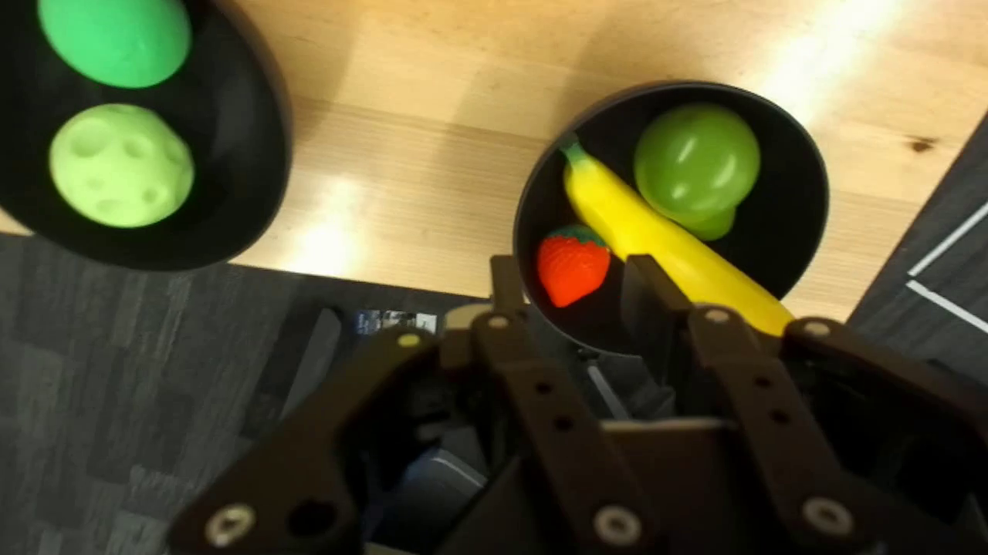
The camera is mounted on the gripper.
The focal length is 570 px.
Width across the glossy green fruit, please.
2.7 in
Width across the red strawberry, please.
1.8 in
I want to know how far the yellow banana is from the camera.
12.4 in
